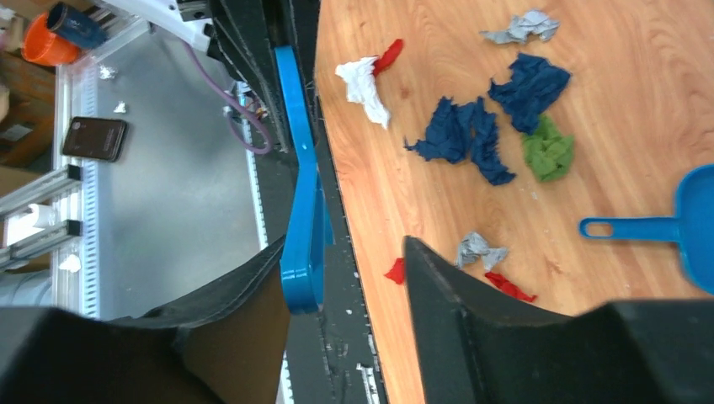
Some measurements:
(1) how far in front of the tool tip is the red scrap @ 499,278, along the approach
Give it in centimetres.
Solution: 9.3 cm or so.
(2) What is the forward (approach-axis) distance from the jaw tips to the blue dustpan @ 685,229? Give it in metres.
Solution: Approx. 0.099 m.
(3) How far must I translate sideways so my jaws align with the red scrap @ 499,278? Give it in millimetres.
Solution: 155 mm right or so.
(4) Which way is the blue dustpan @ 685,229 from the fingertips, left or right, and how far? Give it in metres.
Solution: Roughly 0.295 m right for the blue dustpan @ 685,229.
